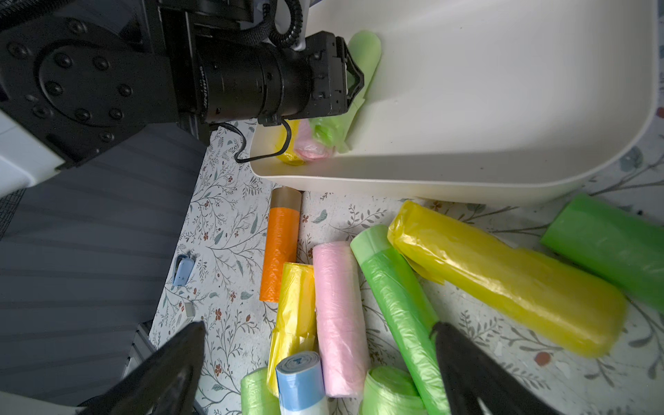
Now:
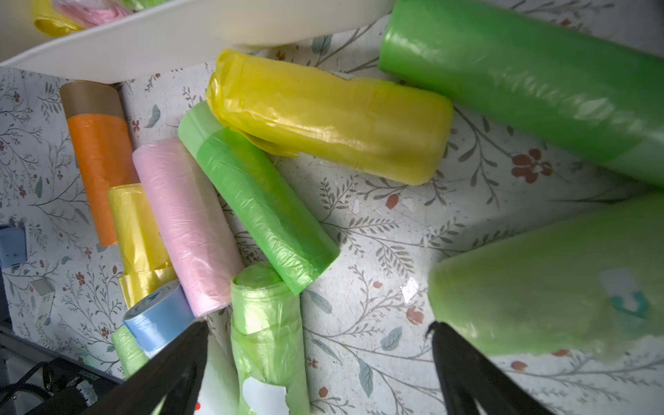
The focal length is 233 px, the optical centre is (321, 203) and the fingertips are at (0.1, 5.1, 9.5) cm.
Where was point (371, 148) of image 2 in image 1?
[536, 310]
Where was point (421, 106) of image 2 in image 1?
[591, 289]
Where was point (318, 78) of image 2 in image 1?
[486, 240]
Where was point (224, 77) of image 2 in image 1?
[406, 219]
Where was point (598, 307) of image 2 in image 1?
out of view
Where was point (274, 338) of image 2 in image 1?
out of view
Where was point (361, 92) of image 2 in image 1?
[528, 262]
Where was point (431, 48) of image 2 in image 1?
[602, 246]
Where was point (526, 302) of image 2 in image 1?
out of view
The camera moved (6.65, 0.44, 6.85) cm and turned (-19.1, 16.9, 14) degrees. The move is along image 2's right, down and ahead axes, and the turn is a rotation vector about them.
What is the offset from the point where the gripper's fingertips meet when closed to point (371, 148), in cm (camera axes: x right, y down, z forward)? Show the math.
Match in image 1: (536, 310)
Lens distortion: small
With the camera's turn undone = (536, 310) rotated by (19.1, -16.9, -14) degrees = (433, 181)
Disparity in x = 433 - 371 = 62 px
Pixels from centre = 433 - 321 = 112 px
Depth = (focal length · move right - pixels from centre · move ahead) / disparity = (233 · 6.65 - 112 · 6.85) / 62 = (1549.45 - 767.2) / 62 = 782.25 / 62 = 12.6 cm
Right of the camera ≈ 2.7 cm
Down from the camera ≈ -2.8 cm
From the fingertips = (right, down, depth) - fingertips = (2.7, -2.8, 12.6) - (0.1, 5.1, 9.5) = (2.6, -7.9, 3.1) cm
Between the fingers? no
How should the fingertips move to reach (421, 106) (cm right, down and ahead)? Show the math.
Match in image 1: (591, 289)
Lens distortion: small, but non-square pixels can throw off triangulation
Depth by eye ≈ 12.0 cm
Right of the camera ≈ 5.1 cm
Down from the camera ≈ -4.7 cm
From the fingertips = (right, down, depth) - fingertips = (5.1, -4.7, 12.0) - (0.1, 5.1, 9.5) = (5.0, -9.8, 2.5) cm
Between the fingers? no
